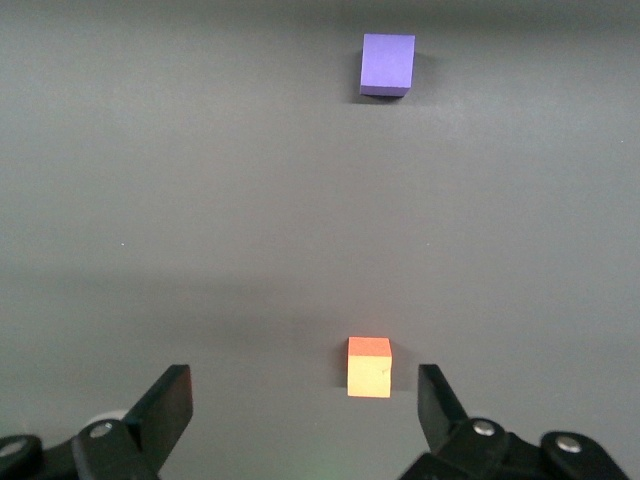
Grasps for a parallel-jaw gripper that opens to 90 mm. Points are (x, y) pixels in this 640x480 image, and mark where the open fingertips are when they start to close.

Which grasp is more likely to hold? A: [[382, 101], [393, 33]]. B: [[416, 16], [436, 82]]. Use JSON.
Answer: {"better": "A", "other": "misses"}

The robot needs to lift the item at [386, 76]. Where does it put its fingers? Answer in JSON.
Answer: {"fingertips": [[353, 66], [417, 70]]}

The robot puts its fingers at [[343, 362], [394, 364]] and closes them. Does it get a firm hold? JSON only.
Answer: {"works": true}

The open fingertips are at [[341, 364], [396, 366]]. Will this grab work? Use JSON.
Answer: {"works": true}

